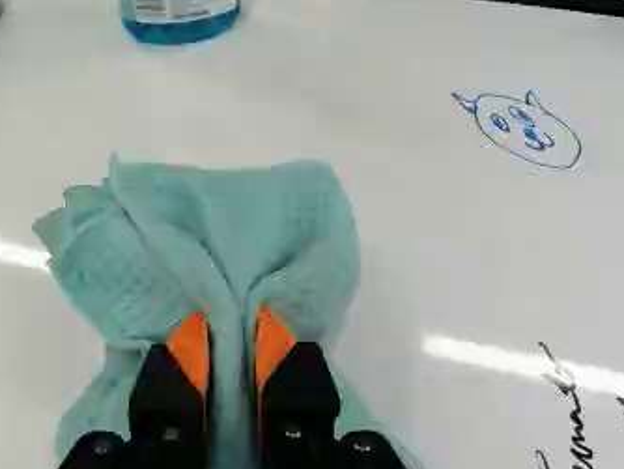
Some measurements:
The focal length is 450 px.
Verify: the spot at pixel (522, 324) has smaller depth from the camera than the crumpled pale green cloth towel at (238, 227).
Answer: No
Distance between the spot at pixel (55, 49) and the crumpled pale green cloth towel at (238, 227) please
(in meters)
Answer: It comes to 0.324 meters.
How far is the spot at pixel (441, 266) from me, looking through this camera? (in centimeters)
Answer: Close to 31.3 centimeters.
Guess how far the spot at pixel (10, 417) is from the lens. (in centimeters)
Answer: Its depth is about 21.2 centimeters.
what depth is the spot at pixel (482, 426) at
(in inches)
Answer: Somewhere near 10.2 inches.
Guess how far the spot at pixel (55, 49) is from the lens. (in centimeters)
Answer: Estimated at 37.8 centimeters.
